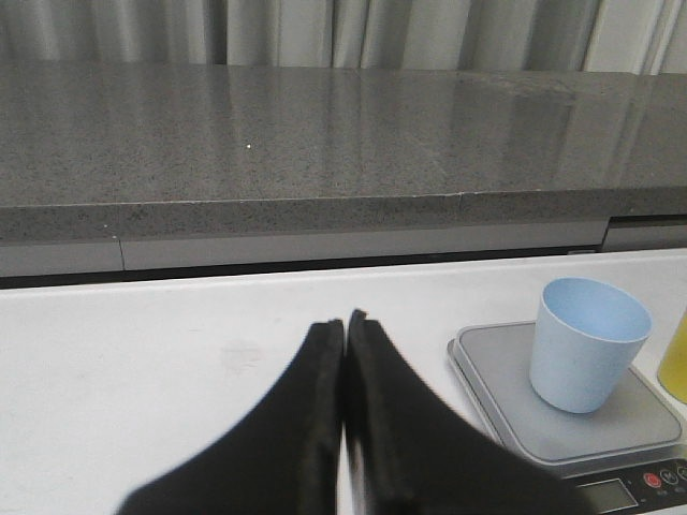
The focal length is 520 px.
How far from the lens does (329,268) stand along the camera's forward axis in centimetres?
62.5

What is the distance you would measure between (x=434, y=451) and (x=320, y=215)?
1.671 ft

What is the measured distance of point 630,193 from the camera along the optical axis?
0.646 meters

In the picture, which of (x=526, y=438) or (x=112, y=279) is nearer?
(x=526, y=438)

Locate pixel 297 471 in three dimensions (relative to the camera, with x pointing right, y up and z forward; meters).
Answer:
(-0.006, -0.028, 0.063)

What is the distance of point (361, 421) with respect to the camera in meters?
0.090

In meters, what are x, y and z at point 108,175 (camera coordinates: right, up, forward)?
(-0.258, 0.064, 0.581)

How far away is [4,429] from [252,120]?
0.505 meters

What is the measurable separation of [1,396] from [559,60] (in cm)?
123.8

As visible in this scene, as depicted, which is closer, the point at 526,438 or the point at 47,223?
the point at 526,438

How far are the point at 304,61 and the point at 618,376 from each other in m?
0.914

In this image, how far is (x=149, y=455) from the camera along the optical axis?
0.391 m

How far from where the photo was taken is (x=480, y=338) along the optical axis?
470 millimetres

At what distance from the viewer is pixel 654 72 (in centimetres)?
124.8

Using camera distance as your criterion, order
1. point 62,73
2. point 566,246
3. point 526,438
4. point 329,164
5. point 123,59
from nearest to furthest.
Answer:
point 526,438 < point 329,164 < point 566,246 < point 62,73 < point 123,59

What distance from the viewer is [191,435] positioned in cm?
40.8

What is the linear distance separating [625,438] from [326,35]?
0.930m

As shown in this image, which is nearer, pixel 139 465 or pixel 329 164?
pixel 139 465

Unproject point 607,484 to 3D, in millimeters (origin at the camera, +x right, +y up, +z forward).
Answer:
(182, -173, 367)

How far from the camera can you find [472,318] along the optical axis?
554 mm

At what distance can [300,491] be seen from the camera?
5.9cm

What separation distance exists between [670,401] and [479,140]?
16.52 inches

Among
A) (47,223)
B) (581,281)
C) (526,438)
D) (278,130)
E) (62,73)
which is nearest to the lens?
(526,438)
